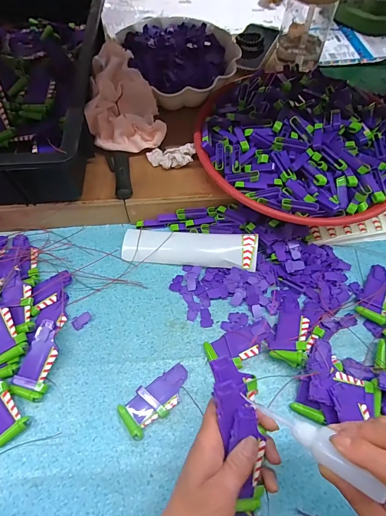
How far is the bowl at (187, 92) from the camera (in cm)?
54.5
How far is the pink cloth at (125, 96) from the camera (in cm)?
48.7
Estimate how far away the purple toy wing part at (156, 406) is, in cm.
37.6
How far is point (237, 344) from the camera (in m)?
0.40
